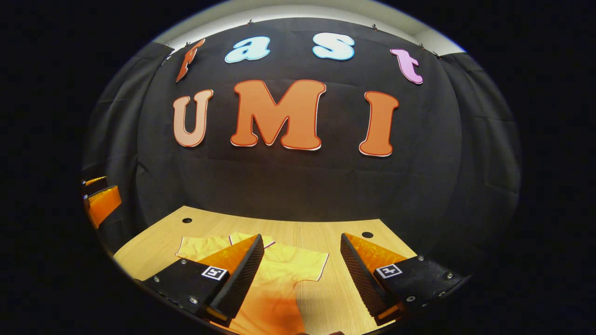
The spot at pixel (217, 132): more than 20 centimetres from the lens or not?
yep
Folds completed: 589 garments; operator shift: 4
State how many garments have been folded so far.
589 garments
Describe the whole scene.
A fisheye view shows two black and orange gripper fingers reaching over a light wooden table with a yellow and orange garment on it. Behind the table hangs a black backdrop decorated with colourful letters spelling "Fast UMI". Another orange and black object is partly visible at the left edge.
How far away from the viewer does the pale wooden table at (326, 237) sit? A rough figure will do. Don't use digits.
fifty-four centimetres
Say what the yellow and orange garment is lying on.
The garment is lying on the wooden table.
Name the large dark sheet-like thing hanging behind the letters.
A black cloth backdrop.
